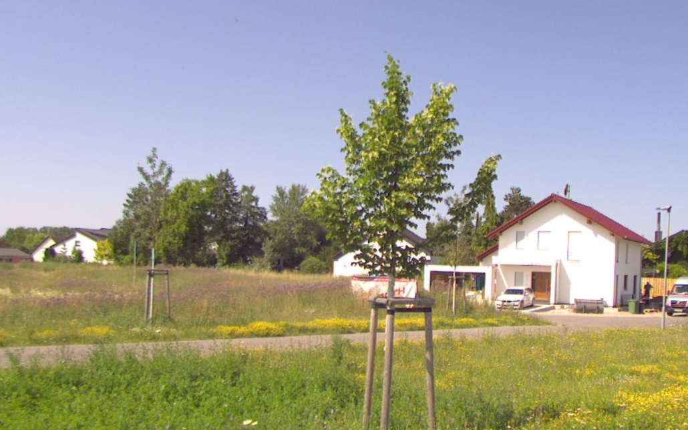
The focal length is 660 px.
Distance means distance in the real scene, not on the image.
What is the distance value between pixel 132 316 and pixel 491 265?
38099mm

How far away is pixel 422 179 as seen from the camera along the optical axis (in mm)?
7268

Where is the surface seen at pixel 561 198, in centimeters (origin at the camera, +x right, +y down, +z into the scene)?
(1650, -119, 5060)

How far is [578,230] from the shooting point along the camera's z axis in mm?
50435

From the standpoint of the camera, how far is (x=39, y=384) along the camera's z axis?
9.38 meters

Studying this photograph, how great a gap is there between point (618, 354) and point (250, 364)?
30.7 ft

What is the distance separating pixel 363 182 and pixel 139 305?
725 inches

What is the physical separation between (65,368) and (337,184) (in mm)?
5788

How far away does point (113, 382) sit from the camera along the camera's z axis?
32.1ft

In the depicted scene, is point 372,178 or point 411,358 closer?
point 372,178

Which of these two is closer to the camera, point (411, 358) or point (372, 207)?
point (372, 207)

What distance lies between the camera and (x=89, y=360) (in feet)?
34.7

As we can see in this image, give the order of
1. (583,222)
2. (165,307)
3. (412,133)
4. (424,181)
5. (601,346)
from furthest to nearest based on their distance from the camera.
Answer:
(583,222)
(165,307)
(601,346)
(412,133)
(424,181)

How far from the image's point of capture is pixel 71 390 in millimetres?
9190

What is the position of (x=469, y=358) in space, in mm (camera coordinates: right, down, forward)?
(2782, 3033, 14389)

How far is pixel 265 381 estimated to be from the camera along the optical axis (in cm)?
993

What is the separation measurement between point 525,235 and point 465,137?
4818 centimetres

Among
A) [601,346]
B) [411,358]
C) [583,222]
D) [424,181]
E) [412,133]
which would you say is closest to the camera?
[424,181]

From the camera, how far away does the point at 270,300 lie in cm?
3132

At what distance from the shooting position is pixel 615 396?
1002 cm

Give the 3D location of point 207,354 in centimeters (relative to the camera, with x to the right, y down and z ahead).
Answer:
(-261, 257, 1252)

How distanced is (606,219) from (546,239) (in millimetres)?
4704

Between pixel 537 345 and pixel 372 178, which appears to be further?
pixel 537 345
